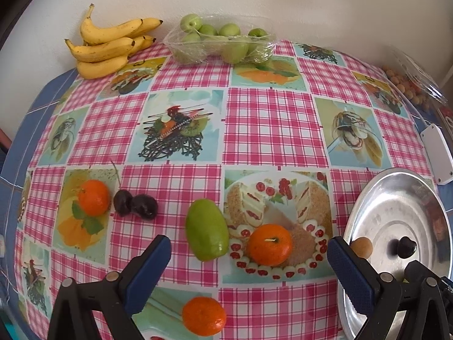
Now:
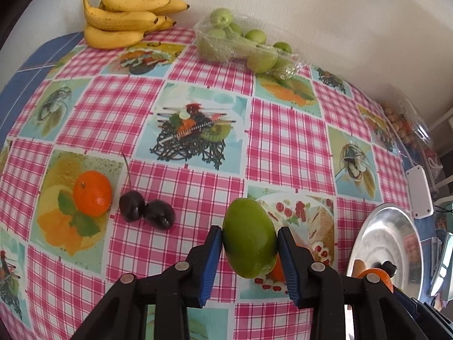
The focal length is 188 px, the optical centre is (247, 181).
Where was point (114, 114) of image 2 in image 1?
[109, 131]
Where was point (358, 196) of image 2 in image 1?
[359, 166]
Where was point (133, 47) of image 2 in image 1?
[122, 70]
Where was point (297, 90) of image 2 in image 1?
[278, 70]
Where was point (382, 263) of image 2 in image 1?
[399, 239]
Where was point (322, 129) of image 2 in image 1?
[308, 102]
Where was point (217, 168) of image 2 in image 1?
[195, 159]
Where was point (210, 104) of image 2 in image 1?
[188, 103]
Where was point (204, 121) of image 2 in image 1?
[183, 119]
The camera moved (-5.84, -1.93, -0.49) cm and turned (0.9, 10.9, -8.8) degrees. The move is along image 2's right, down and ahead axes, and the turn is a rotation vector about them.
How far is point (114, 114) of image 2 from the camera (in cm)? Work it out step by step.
Same point in image 1: (109, 131)
Lens distortion: too large to triangulate
Depth by eye ≈ 17.3 cm
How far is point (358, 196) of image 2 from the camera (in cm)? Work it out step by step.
Same point in image 1: (359, 166)
Lens distortion: too large to triangulate
Depth by eye ≈ 23.9 cm
